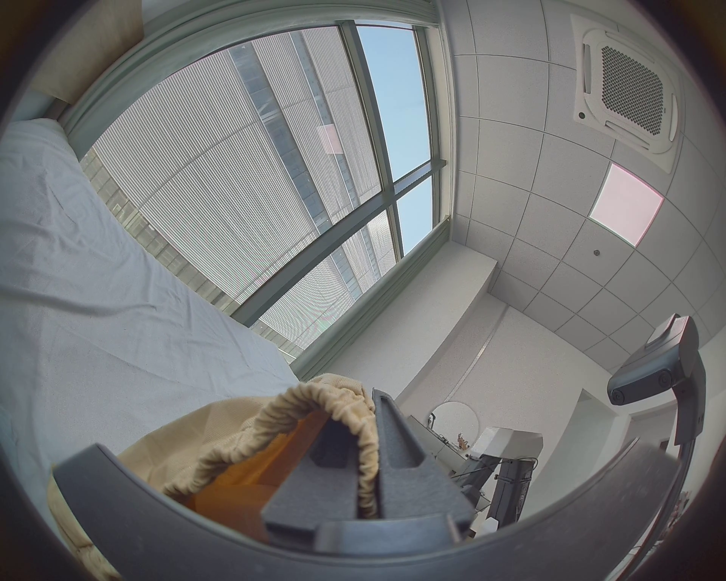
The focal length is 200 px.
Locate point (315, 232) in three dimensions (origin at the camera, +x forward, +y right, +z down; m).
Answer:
(1.462, -0.371, -0.454)

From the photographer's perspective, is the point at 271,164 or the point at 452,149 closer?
the point at 271,164

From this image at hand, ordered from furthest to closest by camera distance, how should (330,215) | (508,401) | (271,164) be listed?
1. (508,401)
2. (330,215)
3. (271,164)

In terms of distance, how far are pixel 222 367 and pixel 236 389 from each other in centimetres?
10.1

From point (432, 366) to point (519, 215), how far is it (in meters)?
2.043

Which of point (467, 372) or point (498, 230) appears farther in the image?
point (467, 372)

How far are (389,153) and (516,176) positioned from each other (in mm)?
1252

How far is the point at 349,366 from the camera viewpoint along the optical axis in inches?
79.32

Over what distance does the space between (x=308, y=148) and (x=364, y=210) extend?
681 millimetres

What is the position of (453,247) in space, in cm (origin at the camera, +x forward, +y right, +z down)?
(265.0, 130.5, -63.4)

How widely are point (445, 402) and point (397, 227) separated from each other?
2.228 m

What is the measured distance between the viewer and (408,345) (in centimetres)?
202.2

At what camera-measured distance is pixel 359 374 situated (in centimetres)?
194.3

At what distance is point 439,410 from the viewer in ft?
7.098

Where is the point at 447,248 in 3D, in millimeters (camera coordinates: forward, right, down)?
(2659, 1224, -615)

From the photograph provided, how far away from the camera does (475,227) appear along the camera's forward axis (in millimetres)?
2241

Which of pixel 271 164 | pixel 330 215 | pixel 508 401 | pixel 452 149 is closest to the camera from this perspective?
pixel 271 164

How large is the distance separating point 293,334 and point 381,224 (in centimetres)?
135.0

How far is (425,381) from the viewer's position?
241.5 cm

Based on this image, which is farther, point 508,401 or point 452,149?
point 508,401

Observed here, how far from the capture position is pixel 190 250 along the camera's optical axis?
2.832ft

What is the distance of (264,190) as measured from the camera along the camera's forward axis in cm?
102.9

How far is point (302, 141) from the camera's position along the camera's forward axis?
1.017 m
